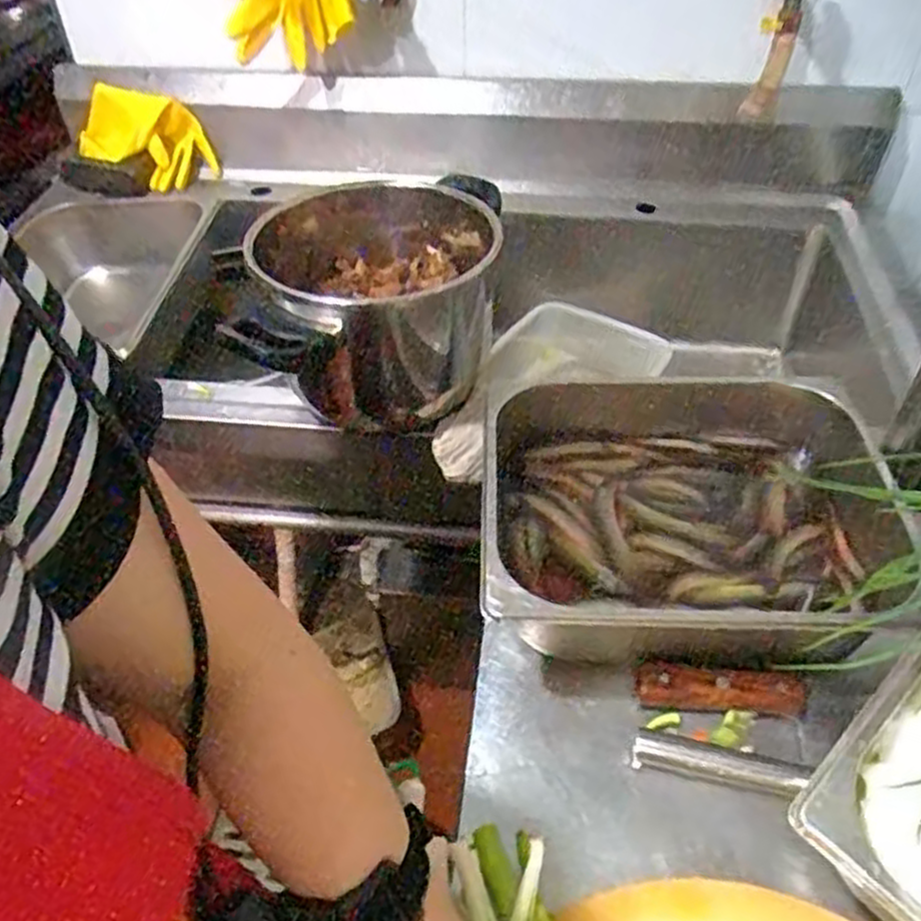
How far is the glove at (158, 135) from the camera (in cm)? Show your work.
Edge pixels: (80, 130), (221, 172)
True size ≈ 22.5 cm
Apparent size = √((221 - 80)² + (172 - 130)²) = 147 px
Focal length ≈ 770 px
Depth = focal length · true size / apparent size = 770 · 22.5 / 147 = 117.9 cm
